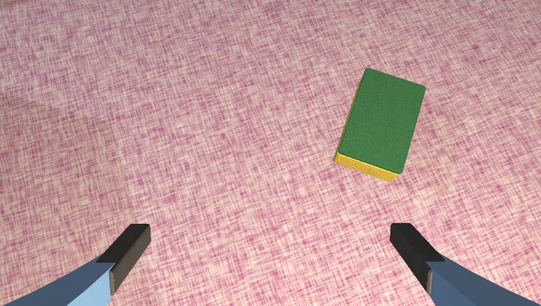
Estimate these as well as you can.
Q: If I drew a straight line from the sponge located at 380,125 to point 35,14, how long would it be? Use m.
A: 0.451 metres
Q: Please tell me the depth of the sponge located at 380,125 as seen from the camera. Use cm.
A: 43.7 centimetres
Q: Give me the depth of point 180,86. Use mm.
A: 493 millimetres
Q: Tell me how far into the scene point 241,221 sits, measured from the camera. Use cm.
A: 44.4 centimetres
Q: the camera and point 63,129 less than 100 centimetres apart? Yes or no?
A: yes
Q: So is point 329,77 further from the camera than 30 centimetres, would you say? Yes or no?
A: yes
